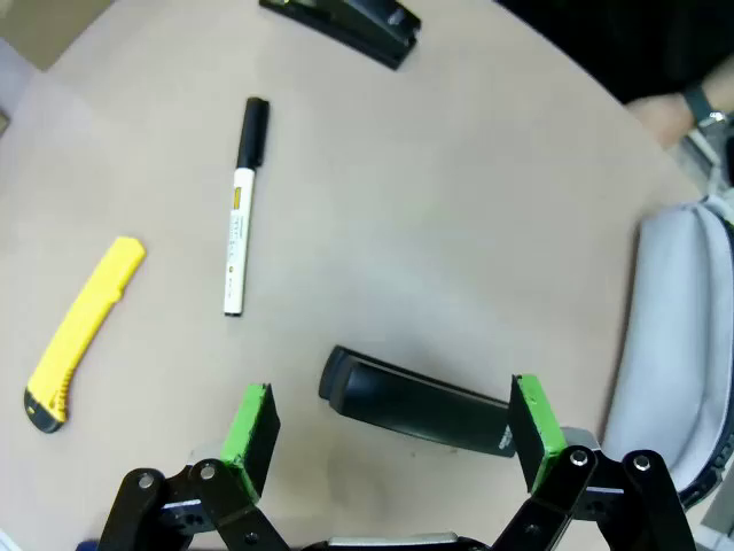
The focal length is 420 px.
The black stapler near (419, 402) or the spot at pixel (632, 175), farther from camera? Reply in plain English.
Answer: the spot at pixel (632, 175)
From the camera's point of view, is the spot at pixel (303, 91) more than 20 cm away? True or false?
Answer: True.
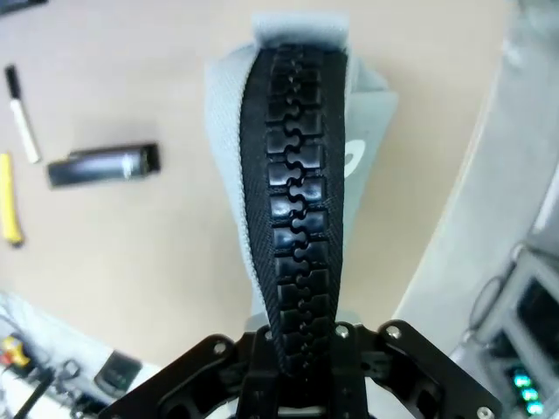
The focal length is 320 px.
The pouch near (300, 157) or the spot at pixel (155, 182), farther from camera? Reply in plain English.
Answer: the spot at pixel (155, 182)
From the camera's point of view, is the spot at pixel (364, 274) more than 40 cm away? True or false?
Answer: False.
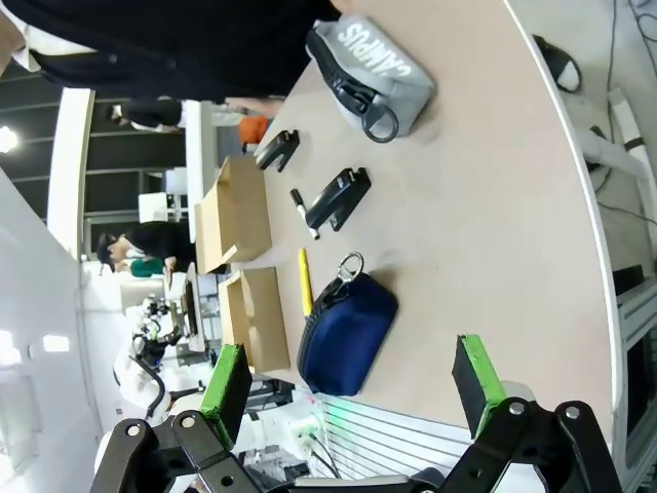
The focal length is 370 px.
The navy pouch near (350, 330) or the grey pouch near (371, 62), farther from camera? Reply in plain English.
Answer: the navy pouch
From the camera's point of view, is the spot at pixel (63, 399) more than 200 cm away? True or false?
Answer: True.
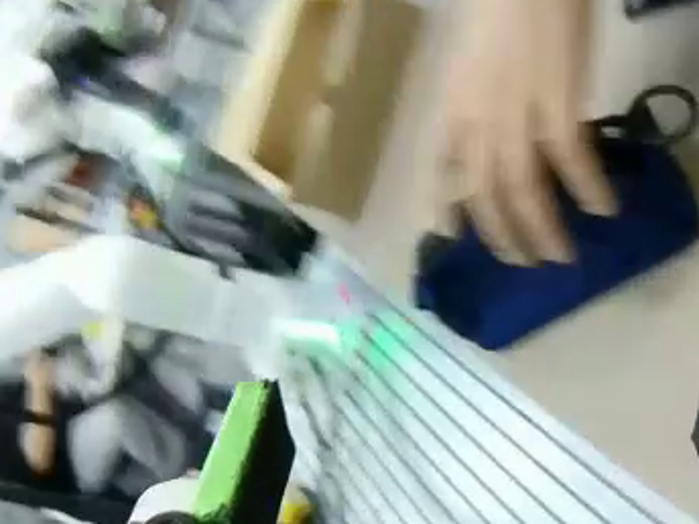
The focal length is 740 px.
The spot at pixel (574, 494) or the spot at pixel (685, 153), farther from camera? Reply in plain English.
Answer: the spot at pixel (574, 494)
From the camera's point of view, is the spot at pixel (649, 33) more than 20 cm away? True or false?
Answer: True.
